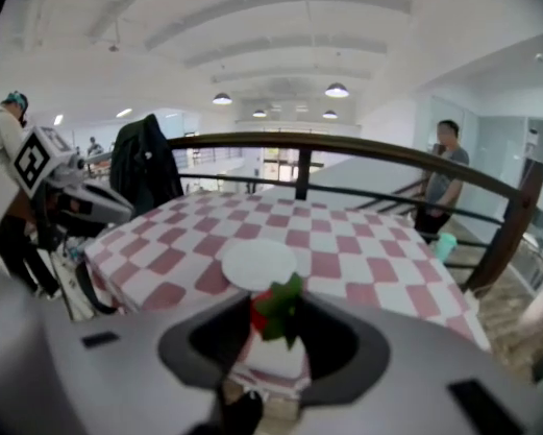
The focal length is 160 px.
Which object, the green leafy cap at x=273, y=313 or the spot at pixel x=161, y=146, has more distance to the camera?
the spot at pixel x=161, y=146
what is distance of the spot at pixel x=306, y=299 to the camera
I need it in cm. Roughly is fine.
9 cm
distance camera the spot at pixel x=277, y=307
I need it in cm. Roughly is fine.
10 cm
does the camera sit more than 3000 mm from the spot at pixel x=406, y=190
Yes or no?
no
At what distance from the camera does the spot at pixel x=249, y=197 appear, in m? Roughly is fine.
0.67 m
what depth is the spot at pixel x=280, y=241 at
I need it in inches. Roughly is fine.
15 in
